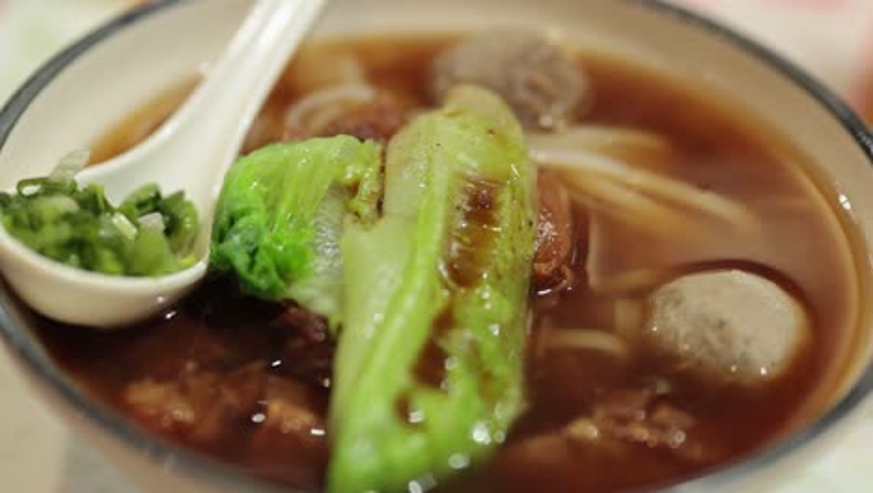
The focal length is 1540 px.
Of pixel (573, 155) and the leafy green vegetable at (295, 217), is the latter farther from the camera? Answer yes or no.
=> No.
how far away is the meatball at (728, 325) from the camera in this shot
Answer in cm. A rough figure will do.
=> 32 centimetres.
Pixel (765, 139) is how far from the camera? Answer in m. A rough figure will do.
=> 0.39 metres.
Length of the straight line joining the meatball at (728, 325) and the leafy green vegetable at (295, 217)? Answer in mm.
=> 93 millimetres.
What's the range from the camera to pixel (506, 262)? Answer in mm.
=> 314 millimetres.
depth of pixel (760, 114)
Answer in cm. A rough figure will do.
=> 40 centimetres.
